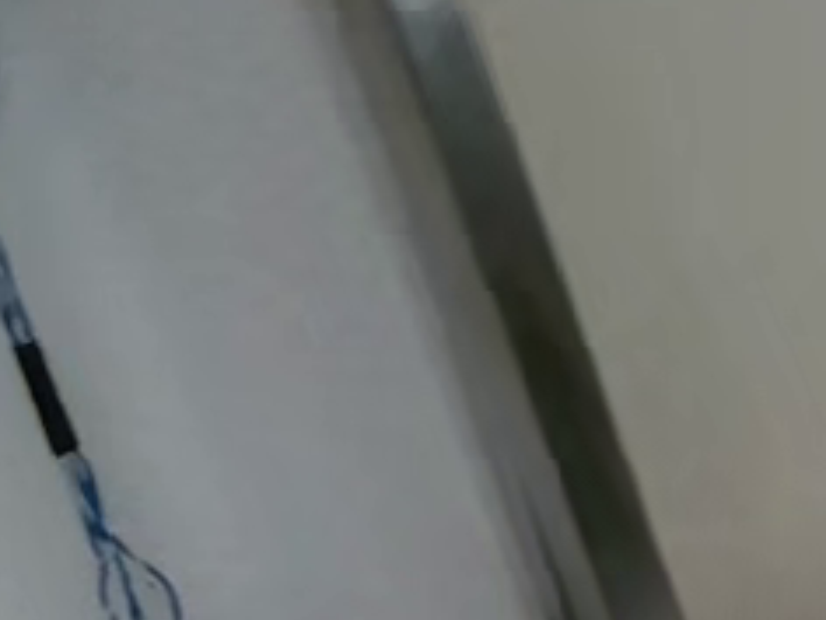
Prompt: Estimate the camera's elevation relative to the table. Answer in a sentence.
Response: The camera is 0.251 m above the table.

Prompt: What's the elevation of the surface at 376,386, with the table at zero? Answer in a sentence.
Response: Relative to the table, the height of the surface at 376,386 is 0.000 m.

